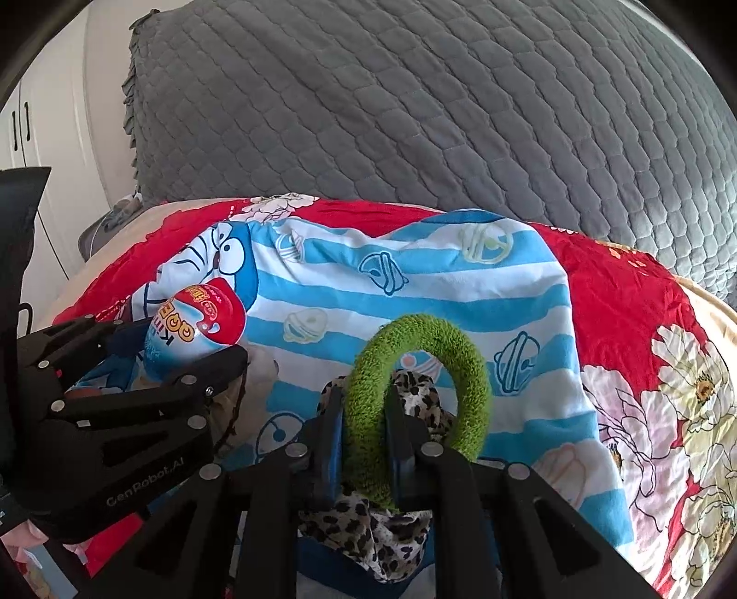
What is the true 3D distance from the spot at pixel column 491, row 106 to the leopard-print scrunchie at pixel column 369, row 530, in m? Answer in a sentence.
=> The distance from the spot at pixel column 491, row 106 to the leopard-print scrunchie at pixel column 369, row 530 is 0.46 m.
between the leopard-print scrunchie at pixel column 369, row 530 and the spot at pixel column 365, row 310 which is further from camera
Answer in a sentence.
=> Measured from the camera, the farther of the leopard-print scrunchie at pixel column 369, row 530 and the spot at pixel column 365, row 310 is the spot at pixel column 365, row 310.
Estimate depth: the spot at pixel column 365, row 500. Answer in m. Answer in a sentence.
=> In camera coordinates, the spot at pixel column 365, row 500 has a depth of 0.09 m.
